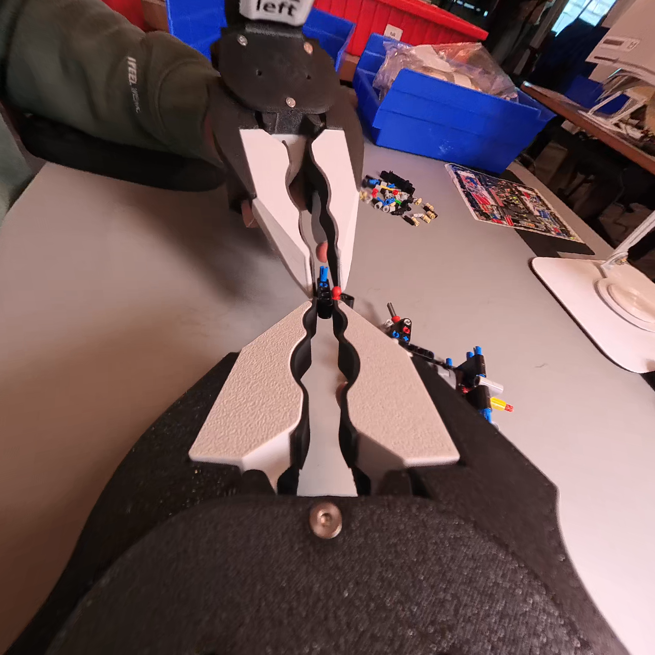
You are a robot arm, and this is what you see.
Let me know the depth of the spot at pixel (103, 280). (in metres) 0.198 metres
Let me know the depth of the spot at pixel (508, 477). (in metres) 0.060 metres
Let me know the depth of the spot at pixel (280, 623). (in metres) 0.039 metres
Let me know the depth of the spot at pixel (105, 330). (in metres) 0.177 metres
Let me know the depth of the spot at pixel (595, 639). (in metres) 0.040 metres
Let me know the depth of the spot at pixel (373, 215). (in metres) 0.335 metres
